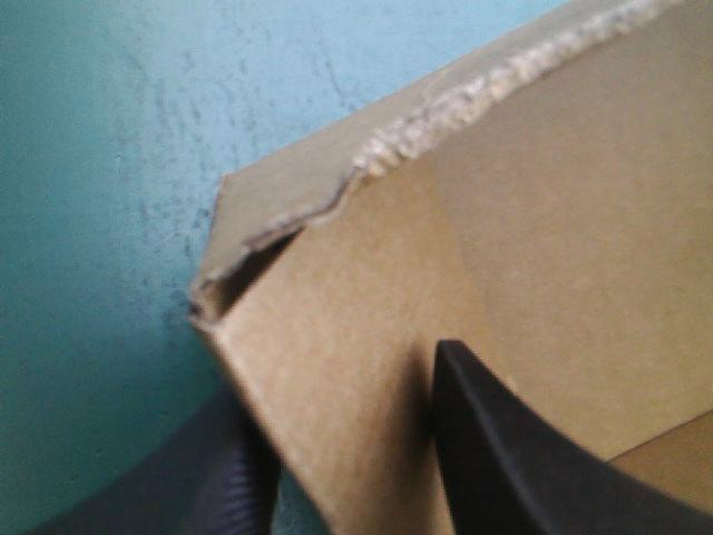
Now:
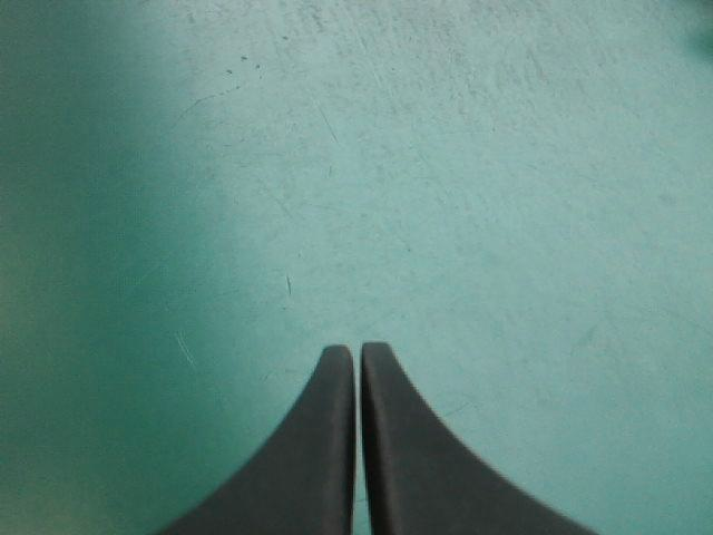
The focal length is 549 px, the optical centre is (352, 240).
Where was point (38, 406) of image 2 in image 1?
out of view
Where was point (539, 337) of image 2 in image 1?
out of view
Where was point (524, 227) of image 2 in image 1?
out of view
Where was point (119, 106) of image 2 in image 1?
out of view
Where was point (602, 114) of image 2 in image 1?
out of view
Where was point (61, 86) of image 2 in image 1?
out of view
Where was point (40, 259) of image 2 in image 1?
out of view
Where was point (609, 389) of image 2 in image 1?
out of view
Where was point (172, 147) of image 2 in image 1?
out of view
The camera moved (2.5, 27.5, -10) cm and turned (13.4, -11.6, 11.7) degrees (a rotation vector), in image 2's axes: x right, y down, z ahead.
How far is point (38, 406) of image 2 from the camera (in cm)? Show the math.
In image 1: out of view, so can't triangulate
Estimated depth ≈ 23.4 cm
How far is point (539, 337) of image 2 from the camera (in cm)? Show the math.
In image 1: out of view, so can't triangulate
Estimated depth ≈ 26.1 cm
